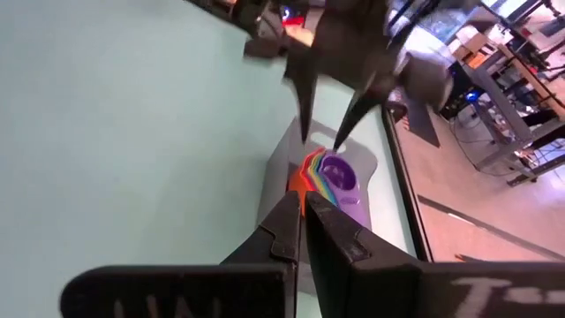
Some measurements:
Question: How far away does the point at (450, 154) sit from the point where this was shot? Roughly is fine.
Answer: Approximately 267 centimeters

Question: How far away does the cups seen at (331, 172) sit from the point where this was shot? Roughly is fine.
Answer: Approximately 34 centimeters

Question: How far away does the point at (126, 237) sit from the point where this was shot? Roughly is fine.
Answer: Approximately 27 centimeters

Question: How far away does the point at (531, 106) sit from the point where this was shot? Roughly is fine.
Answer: Approximately 278 centimeters

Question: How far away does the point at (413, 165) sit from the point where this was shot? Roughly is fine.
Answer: Approximately 222 centimeters

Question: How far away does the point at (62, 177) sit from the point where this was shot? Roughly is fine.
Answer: Approximately 27 centimeters

